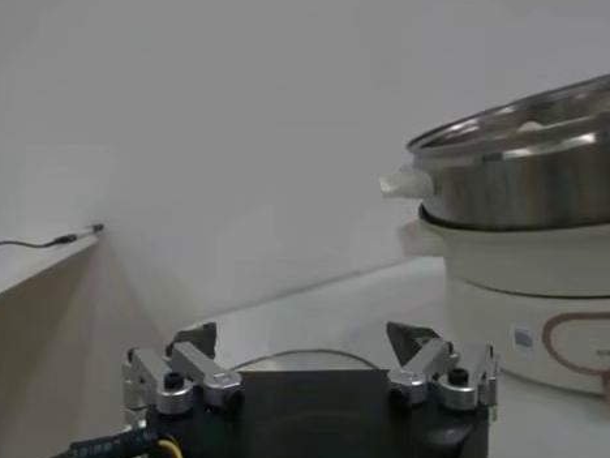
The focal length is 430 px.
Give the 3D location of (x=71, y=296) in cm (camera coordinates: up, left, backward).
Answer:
(-12.9, 44.7, -78.9)

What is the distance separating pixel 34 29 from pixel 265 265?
0.556 meters

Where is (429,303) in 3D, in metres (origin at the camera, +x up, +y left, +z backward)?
(-0.100, -0.166, -0.586)

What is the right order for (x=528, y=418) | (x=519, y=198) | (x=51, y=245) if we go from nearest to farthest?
1. (x=519, y=198)
2. (x=528, y=418)
3. (x=51, y=245)

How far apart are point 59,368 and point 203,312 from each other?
1.086ft

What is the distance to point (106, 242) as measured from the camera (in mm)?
763

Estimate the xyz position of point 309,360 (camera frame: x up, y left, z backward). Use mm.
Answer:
(-162, -5, -528)

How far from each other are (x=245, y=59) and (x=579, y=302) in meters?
0.570

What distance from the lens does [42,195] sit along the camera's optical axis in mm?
747

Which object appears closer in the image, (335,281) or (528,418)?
(528,418)

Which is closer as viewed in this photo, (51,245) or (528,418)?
(528,418)

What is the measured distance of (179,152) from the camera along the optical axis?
2.366 ft

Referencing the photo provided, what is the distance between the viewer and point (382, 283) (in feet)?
2.275

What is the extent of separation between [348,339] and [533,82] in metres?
0.489

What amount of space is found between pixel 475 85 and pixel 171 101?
489 mm

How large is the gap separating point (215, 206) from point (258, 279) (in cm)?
15.2

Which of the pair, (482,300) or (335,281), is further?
(335,281)

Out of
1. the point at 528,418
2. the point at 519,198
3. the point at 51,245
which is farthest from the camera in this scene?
the point at 51,245

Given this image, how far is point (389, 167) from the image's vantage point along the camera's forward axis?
71.9 cm

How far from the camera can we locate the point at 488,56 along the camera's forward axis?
0.672 meters

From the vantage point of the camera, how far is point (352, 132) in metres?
0.706

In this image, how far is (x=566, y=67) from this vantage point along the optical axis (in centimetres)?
67.3

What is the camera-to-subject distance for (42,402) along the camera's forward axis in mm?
842
